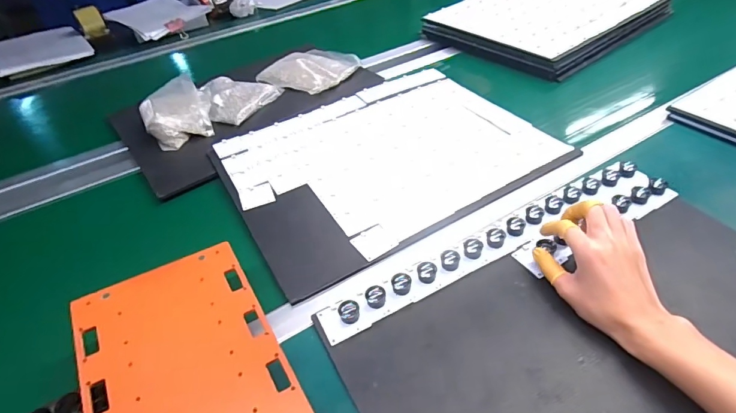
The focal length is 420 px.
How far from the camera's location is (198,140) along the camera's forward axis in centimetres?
74.2

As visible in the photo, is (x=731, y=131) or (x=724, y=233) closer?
(x=724, y=233)

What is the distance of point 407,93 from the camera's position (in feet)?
2.634

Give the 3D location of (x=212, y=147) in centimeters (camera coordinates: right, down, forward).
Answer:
(-26.3, -10.0, 71.2)

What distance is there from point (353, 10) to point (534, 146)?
1112mm

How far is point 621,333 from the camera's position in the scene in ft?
1.282

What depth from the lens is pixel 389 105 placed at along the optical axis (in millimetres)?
777

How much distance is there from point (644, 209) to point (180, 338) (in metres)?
0.558

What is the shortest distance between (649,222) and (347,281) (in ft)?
1.256

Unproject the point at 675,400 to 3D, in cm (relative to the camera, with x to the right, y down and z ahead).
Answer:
(26.6, 16.7, 36.3)

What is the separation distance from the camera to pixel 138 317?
0.411m

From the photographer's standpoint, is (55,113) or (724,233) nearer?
(724,233)

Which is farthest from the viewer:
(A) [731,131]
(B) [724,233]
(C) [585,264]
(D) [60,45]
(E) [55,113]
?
(E) [55,113]

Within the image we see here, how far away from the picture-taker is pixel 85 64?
43.71 inches

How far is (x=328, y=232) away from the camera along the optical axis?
55.9 centimetres

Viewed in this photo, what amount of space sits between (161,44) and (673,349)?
1.295 meters

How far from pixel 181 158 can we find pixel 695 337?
0.721m

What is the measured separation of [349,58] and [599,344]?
745mm

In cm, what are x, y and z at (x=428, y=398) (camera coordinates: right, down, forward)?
(5.6, 17.8, 38.8)

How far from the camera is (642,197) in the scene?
540mm

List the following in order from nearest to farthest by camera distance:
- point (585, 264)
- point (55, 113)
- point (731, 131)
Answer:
1. point (585, 264)
2. point (731, 131)
3. point (55, 113)

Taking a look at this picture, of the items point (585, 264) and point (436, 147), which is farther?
point (436, 147)

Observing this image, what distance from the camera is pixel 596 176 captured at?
0.578 meters
